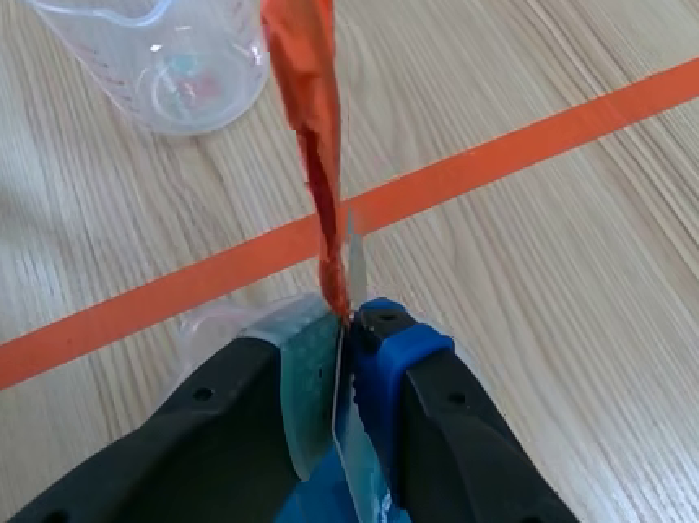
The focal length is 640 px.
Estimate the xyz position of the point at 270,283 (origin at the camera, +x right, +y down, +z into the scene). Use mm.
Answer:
(-33, 10, 278)

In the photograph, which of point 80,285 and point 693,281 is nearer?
point 693,281

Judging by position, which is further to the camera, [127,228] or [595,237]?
[127,228]

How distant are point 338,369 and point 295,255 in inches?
6.34

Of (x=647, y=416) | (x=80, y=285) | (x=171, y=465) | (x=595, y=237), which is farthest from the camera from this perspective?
(x=80, y=285)

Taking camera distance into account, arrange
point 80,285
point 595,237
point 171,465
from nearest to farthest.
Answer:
point 171,465, point 595,237, point 80,285

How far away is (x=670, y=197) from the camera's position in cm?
27.0

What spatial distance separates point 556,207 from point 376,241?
0.081m

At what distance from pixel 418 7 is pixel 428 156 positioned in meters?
0.091

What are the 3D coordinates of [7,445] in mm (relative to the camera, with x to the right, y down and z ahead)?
(-138, 75, 264)

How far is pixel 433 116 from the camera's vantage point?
0.304 meters

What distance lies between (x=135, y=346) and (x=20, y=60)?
0.585 feet

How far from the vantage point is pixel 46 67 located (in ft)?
1.140

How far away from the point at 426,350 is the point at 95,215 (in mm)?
244

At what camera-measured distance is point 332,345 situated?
4.75 inches

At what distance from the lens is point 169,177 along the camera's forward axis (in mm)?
308

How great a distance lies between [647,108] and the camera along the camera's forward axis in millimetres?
290

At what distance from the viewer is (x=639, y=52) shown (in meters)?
0.304

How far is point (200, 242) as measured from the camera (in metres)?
0.292

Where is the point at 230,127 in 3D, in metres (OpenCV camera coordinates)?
(-0.056, -0.064, 0.316)

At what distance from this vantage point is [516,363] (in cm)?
24.9

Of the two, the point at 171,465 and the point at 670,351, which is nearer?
the point at 171,465

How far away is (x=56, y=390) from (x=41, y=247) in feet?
0.227
